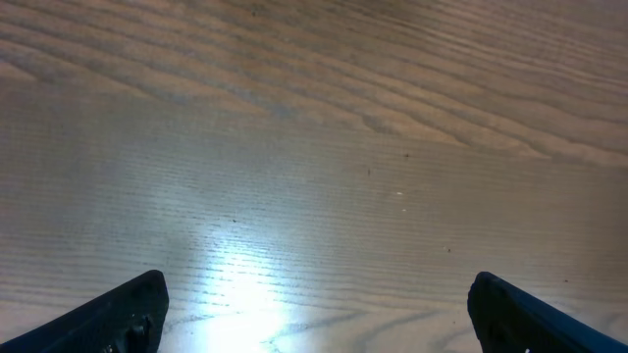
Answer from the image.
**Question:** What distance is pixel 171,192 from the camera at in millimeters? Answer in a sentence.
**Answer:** Measured from the camera, pixel 171,192 is 258 mm away.

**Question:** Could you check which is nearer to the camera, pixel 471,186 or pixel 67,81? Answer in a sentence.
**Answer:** Looking at pixel 471,186 and pixel 67,81, the camera sits closer to pixel 67,81.

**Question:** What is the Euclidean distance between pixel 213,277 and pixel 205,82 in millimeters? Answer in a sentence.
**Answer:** Between pixel 213,277 and pixel 205,82, the distance is 167 mm.

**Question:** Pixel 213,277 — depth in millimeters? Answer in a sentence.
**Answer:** Pixel 213,277 sits 283 mm from the camera.

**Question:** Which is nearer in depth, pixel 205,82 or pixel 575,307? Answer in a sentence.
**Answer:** Looking at pixel 205,82 and pixel 575,307, the camera sits closer to pixel 205,82.

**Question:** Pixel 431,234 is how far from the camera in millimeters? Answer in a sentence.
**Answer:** The camera is separated from pixel 431,234 by 315 mm.

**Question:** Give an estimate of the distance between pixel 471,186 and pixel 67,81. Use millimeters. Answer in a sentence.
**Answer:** The straight-line distance between pixel 471,186 and pixel 67,81 is 349 mm.

